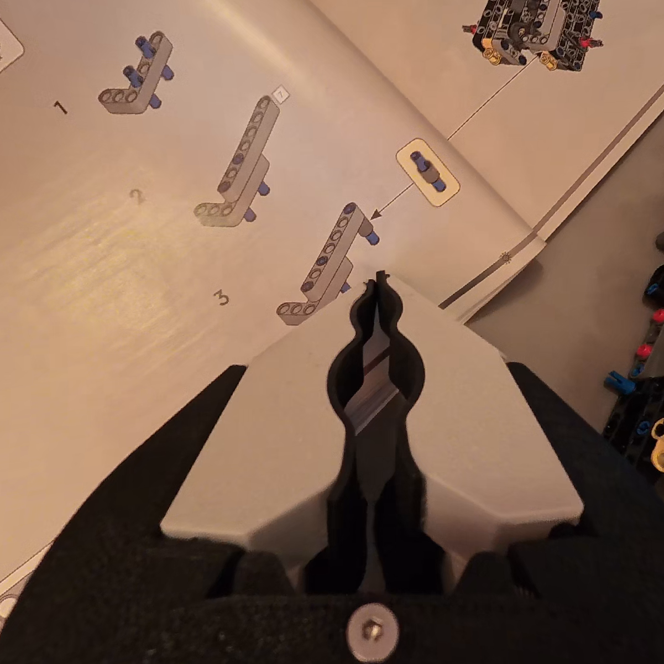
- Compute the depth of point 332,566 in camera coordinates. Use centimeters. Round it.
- The camera is 14 centimeters from point 332,566.
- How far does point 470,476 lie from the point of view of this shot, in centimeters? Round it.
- 7 centimeters from the camera.
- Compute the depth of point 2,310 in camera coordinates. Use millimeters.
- I'd say 151 millimeters.
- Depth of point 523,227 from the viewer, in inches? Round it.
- It's roughly 6 inches from the lens.
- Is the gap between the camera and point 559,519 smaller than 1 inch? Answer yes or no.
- No
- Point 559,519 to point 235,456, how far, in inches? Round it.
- It's about 2 inches.
